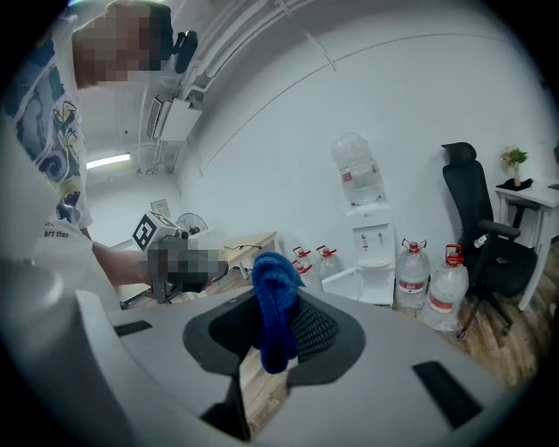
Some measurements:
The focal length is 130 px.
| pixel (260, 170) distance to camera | 1.5 meters |
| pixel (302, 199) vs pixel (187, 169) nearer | pixel (302, 199) |
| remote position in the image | not in view |
